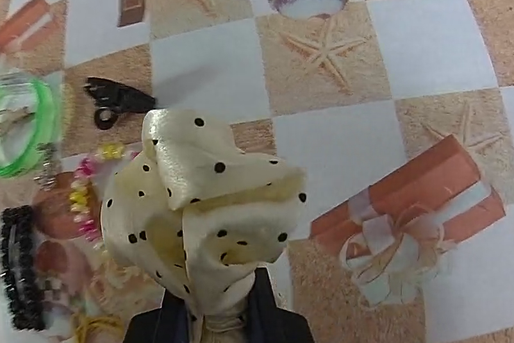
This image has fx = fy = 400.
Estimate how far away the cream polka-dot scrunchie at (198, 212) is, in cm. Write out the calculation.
Actual size ≈ 3.9 cm
Edges: (102, 226), (255, 268)
Size in pixels = √((255 - 102)² + (268 - 226)²) = 159 px
Distance from the camera = focal length · actual size / size in pixels = 400 · 3.9 / 159 = 9.8 cm
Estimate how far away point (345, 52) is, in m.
0.201
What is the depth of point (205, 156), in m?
0.088
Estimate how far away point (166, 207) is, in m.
0.095
